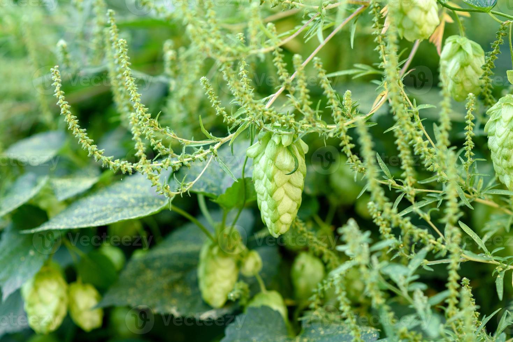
How far away from the viewer does the green hop cone located at column 278, row 178 sit, in m?
0.245

What is the distance between the camera and the vine stem located at column 316, row 51, in m?
0.251

Camera-to-green leaf located at column 109, row 205 range, in m?
0.324

Check if pixel column 17, row 168 is closer to camera than the green stem located at column 243, row 192. (Y/N)
N.

camera distance: pixel column 7, row 82 less than pixel column 188, row 234? (Y/N)
N.

The broad green leaf located at column 177, row 275 — depth, in m?
0.357

